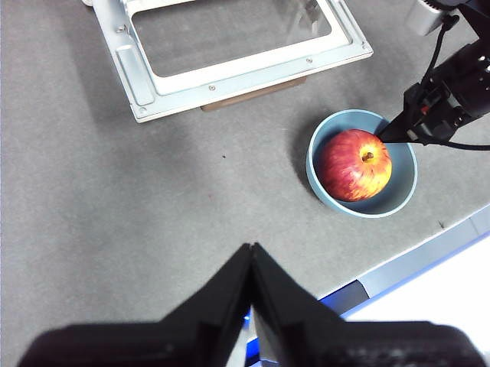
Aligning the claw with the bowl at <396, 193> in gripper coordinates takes 15.6 cm right and 6.7 cm down.
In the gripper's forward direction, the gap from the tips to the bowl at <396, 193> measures 23.0 cm.
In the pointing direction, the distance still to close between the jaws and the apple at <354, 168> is 21.6 cm.
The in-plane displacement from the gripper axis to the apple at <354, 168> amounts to 10.4 cm right and 3.5 cm down.
